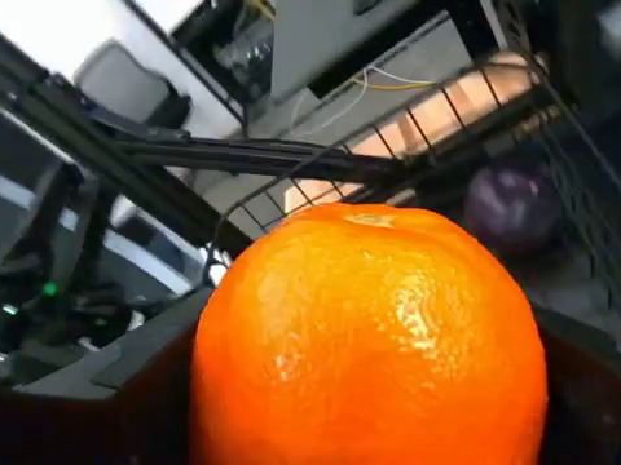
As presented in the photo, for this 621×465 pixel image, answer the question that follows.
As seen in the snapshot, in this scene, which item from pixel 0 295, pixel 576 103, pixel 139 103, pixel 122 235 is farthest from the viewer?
pixel 139 103

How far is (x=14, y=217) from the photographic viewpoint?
949 millimetres

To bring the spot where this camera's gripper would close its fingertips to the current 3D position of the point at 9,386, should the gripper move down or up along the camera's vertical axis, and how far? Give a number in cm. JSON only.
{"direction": "down", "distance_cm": 10.4}

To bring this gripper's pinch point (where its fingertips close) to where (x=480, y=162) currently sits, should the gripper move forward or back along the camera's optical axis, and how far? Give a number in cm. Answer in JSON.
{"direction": "forward", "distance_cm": 25.6}

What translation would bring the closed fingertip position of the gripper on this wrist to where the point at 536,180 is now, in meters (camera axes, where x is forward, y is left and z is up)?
(0.178, -0.145, 0.055)

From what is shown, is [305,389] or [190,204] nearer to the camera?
[305,389]

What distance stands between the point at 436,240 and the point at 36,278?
20.37 inches

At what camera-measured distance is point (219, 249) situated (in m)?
0.409

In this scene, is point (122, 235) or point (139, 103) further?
point (139, 103)

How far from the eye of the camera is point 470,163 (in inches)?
14.43

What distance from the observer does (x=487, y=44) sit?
115.7cm

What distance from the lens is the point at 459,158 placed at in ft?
1.216

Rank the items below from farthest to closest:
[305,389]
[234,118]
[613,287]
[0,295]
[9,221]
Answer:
[234,118] > [9,221] > [0,295] > [613,287] > [305,389]

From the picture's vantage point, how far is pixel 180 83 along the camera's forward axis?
2.722 m

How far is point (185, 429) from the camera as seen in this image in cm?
7.9

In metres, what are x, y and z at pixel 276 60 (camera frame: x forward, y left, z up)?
(0.791, 0.065, 0.326)

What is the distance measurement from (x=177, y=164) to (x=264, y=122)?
8.625ft

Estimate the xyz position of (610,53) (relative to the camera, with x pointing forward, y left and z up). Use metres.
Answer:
(0.309, -0.225, 0.135)

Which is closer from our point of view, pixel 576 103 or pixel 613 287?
pixel 613 287

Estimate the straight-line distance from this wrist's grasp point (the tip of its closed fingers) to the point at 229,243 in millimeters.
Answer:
319

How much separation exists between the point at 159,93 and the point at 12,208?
191.5cm

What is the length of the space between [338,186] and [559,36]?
23.2 cm

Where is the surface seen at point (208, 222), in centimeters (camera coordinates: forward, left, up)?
(40.3, 9.7, 0.9)

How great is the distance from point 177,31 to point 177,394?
287.8 centimetres

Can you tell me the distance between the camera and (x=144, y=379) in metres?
0.065

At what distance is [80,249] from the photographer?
21.51 inches
